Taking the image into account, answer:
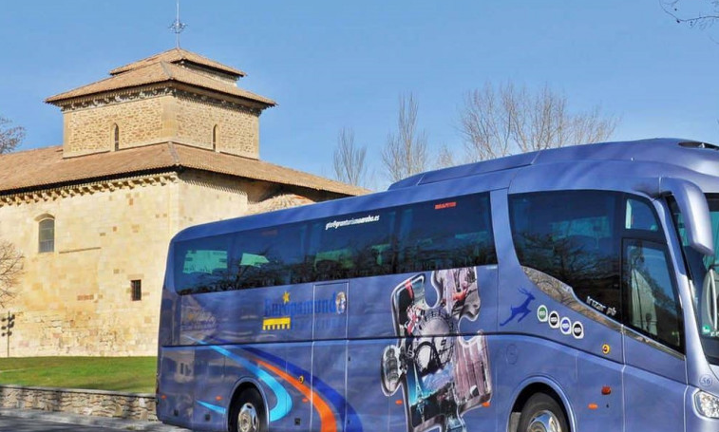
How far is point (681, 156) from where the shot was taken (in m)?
12.7

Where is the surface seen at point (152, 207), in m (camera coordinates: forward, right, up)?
(54.17, -9.23, 0.39)

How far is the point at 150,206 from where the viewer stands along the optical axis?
54.2 m

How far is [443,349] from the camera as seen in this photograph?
14801 mm

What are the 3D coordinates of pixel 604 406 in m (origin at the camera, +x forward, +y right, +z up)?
(12.48, 2.52, -1.96)

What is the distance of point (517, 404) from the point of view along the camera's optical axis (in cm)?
1372

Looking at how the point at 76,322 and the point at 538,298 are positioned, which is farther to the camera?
the point at 76,322

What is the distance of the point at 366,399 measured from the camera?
16.1 m

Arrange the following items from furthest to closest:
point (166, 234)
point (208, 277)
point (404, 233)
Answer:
point (166, 234)
point (208, 277)
point (404, 233)

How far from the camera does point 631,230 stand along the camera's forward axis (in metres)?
12.6

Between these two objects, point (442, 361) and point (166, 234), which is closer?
point (442, 361)

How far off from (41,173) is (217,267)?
43787 mm

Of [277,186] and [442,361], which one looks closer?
[442,361]

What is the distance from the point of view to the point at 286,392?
17.7m

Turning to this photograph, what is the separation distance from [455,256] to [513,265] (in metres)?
1.10

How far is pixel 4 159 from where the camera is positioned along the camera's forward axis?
68.0 meters

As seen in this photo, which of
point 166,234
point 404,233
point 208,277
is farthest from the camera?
point 166,234

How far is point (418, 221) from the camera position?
15.5m

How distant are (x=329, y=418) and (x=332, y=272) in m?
2.00

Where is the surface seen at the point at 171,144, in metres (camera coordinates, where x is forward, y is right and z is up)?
(57.98, -8.99, 3.41)

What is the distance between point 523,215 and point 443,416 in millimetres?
2739

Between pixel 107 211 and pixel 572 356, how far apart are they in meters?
45.2

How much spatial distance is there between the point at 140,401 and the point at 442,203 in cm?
1513
